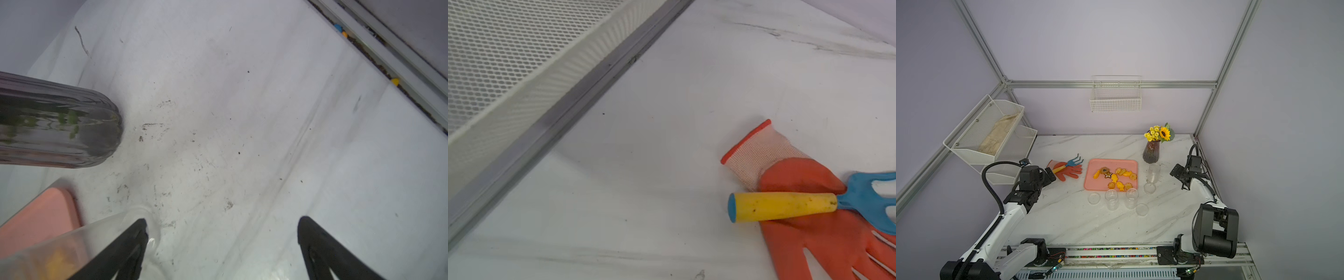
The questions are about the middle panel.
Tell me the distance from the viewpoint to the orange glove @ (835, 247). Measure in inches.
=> 8.9 inches
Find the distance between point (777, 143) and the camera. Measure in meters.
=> 0.292 meters
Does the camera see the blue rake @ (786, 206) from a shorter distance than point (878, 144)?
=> yes
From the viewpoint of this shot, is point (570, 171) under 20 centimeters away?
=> no
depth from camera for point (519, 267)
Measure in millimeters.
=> 266 millimeters
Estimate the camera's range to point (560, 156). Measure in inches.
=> 12.6 inches
